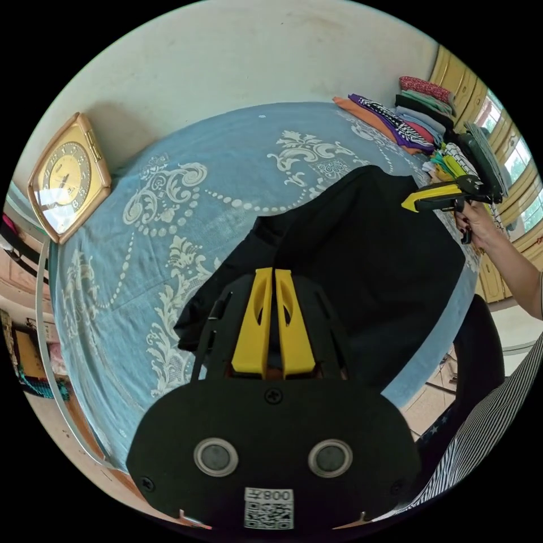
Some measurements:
The matt blue woven bedcover at pixel [169, 187] has a depth from the camera of 16.1in.
From the lens, the surface at [312, 413] is about 1.6in away.
Comparing how far the surface at [136, 286] and the surface at [244, 404] are from the camera, the nearer is the surface at [244, 404].
Looking through the camera, the surface at [201, 202] is about 15.5in away.
The z-distance from the camera to the surface at [383, 160] is 18.8in.
